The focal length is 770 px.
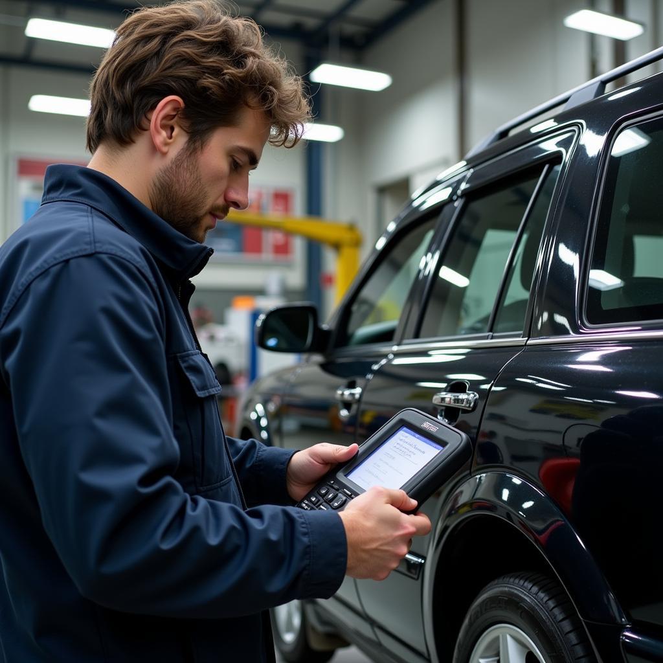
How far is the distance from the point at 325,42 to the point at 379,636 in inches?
481

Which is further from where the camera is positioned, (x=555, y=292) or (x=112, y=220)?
(x=555, y=292)

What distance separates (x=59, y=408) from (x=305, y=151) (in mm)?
13323

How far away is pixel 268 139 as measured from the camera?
1.35 m

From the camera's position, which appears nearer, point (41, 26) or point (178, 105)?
point (178, 105)

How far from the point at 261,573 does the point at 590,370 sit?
2.31ft

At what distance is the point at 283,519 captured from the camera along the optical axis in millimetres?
1027

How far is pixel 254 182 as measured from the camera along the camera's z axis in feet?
44.5

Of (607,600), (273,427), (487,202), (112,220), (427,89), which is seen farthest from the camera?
(427,89)

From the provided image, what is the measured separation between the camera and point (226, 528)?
97cm

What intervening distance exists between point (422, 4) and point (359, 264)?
3.92 metres

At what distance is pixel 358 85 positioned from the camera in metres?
10.0

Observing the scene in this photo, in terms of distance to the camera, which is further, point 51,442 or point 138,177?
point 138,177

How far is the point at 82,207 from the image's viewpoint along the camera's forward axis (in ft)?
3.48

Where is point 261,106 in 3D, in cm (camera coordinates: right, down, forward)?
(-11, -35, 121)

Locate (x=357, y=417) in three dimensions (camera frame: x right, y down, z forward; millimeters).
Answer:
(74, 249, 2240)

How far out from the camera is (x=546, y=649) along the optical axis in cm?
140

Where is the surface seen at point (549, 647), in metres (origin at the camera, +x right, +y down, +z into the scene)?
(0.39, 0.57, 1.40)

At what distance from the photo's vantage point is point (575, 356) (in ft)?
4.67

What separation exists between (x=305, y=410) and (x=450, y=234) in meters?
0.87

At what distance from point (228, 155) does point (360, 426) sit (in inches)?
46.7

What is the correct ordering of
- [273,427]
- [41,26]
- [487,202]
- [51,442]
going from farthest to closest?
[41,26]
[273,427]
[487,202]
[51,442]

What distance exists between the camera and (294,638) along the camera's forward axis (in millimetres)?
3148
